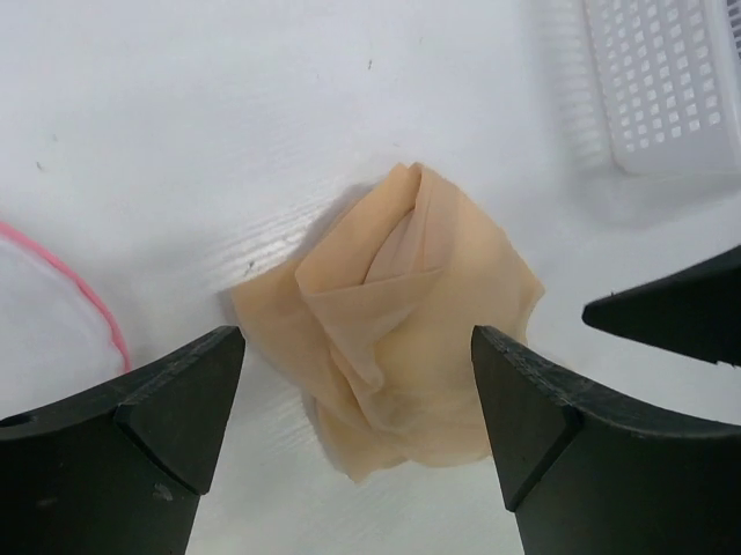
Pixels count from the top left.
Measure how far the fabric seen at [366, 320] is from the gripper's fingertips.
Roughly 2.4in.
